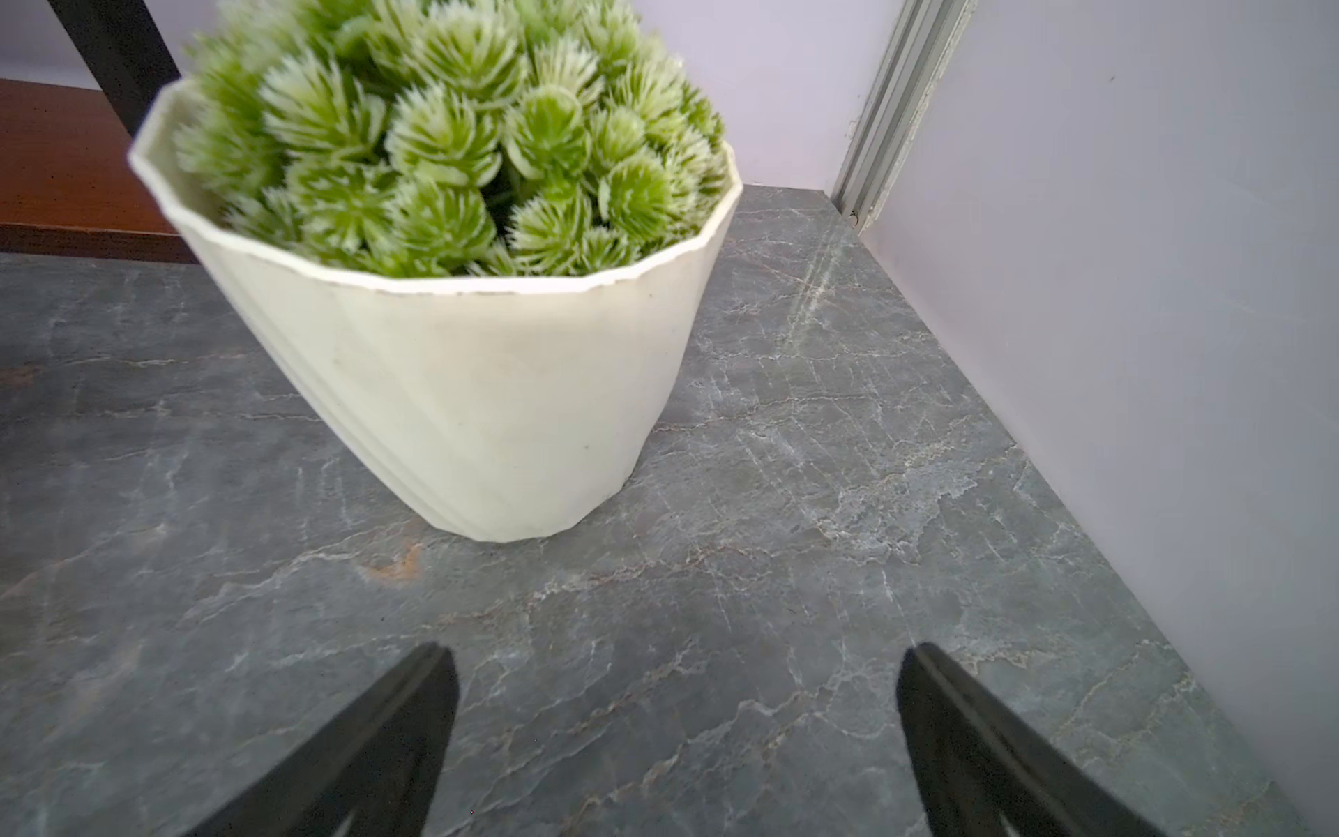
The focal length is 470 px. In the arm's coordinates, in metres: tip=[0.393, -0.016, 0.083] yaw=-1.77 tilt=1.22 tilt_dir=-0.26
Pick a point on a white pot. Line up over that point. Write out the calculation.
White pot: at (471, 406)
Where the gripper would land: (638, 750)
Gap right in the image ≈ -0.049 m
Gap up in the image ≈ 0.044 m
Image right, in the arm's axes = (cos(yaw), sin(yaw)) = (cos(-1.77), sin(-1.77)) = (-0.198, -0.980)
Image up, in the arm's axes = (-sin(yaw), cos(yaw)) = (0.980, -0.198)
Move = gap right * image right + gap up * image up = -0.049 * (-0.198, -0.980) + 0.044 * (0.980, -0.198) = (0.053, 0.039) m
New position = tip + move = (0.393, -0.016) + (0.053, 0.039) = (0.446, 0.023) m
Length of the move = sqrt(0.053^2 + 0.039^2) = 0.066 m
Already lined up (within 0.02 m)? 0.066 >= 0.02, so no
